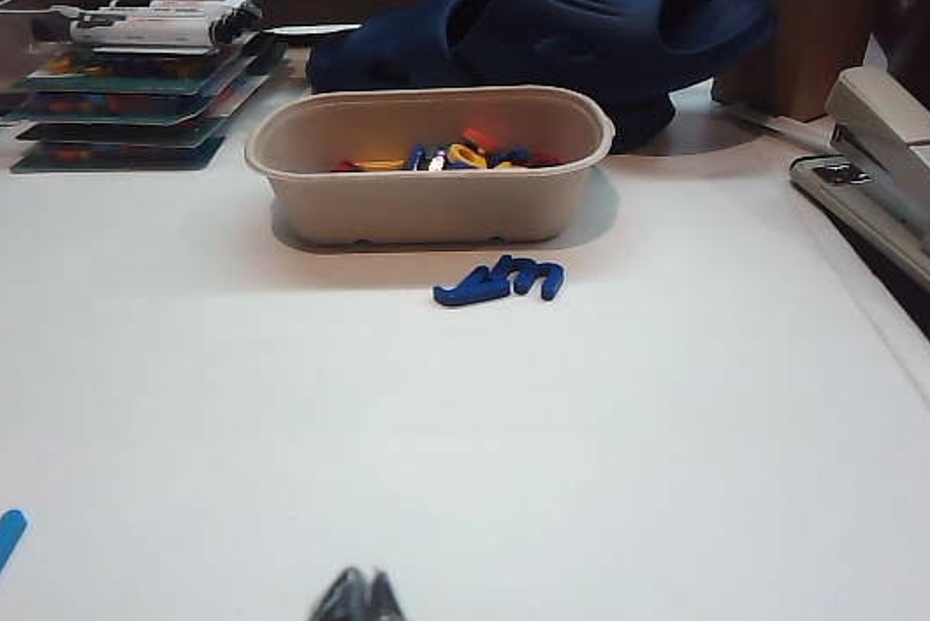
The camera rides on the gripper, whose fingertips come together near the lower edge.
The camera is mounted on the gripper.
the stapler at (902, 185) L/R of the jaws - right
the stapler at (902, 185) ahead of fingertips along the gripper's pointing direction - 29.0 cm
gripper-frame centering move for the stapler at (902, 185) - right by 22.2 cm; down by 7.9 cm
